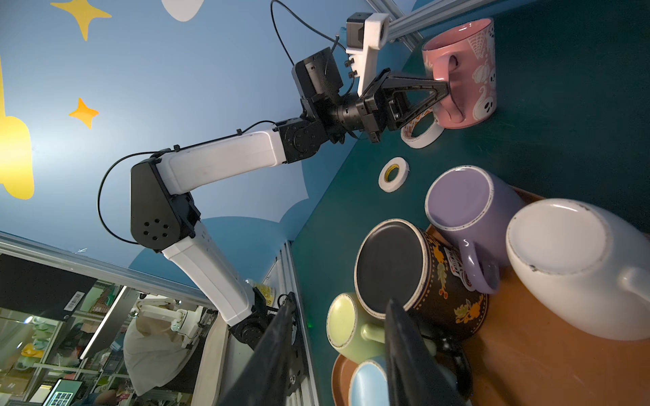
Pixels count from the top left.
> Is the sign of range_to(the white mug at pixel column 569, row 267) minus range_to(the pink mug at pixel column 471, row 70) negative or positive?
negative
> If fog creeps into the image from the bottom edge, which of the white mug at pixel column 569, row 267 or the pink mug at pixel column 471, row 70 is swallowed first?
the white mug
> If this image were a map with north pointing down, which of the white mug at pixel column 569, row 267 or the pink mug at pixel column 471, row 70 would lie further north?
the white mug
